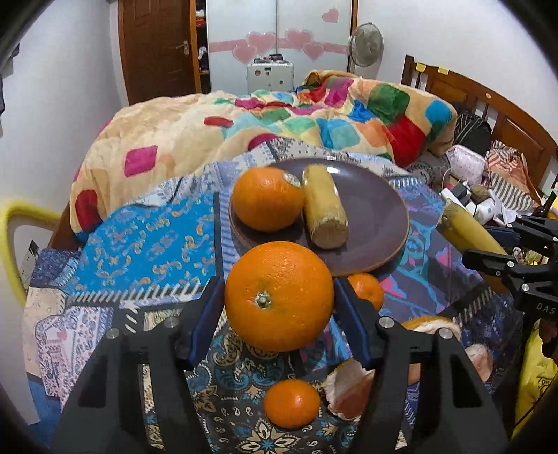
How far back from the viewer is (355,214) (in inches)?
9.02

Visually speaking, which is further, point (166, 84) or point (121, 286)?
point (166, 84)

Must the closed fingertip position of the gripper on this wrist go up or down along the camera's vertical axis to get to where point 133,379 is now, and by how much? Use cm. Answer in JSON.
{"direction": "down", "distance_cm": 2.2}

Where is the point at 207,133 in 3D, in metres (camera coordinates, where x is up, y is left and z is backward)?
(0.220, 0.174, -0.464)

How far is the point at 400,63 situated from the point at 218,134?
1.69 meters

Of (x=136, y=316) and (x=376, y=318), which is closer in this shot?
(x=376, y=318)

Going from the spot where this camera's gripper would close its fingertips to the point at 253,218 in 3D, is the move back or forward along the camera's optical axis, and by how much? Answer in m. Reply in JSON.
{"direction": "forward", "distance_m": 0.056}

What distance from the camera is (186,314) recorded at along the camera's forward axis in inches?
3.12

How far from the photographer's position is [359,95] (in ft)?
2.12

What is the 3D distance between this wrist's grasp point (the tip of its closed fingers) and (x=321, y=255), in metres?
0.07

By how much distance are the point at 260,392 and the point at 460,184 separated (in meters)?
0.79

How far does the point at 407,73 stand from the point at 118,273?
1891 millimetres

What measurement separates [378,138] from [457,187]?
13.59 inches

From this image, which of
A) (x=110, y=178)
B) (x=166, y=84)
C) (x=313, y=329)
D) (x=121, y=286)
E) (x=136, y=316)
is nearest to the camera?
(x=313, y=329)

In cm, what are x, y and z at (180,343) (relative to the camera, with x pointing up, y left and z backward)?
(-4.3, 3.7, -6.4)

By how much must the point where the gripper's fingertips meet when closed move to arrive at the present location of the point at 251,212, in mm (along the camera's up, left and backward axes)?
(46, 24, -54)

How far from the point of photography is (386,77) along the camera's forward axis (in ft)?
4.44

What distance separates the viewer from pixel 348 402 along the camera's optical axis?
9.4 cm

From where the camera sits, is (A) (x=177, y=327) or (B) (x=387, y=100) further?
(B) (x=387, y=100)

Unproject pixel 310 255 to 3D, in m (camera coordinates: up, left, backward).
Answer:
(-0.016, -0.016, -0.112)

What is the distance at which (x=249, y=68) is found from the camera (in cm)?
130.2

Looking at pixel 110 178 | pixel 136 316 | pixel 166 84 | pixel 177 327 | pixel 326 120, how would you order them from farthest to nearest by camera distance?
pixel 166 84, pixel 326 120, pixel 110 178, pixel 136 316, pixel 177 327

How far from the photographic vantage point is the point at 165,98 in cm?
71.5

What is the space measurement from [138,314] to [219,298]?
0.12m

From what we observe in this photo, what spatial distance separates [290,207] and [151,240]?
0.16m

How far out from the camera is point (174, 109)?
0.61 m

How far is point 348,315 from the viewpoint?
85 millimetres
